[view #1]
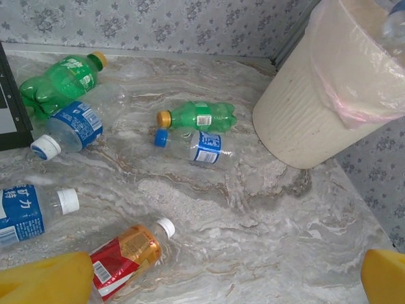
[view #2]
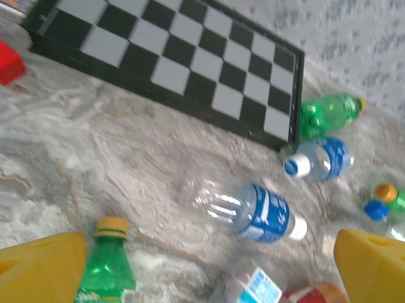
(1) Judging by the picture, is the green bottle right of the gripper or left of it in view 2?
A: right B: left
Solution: A
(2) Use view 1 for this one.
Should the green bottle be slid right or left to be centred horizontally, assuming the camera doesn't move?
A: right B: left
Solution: A
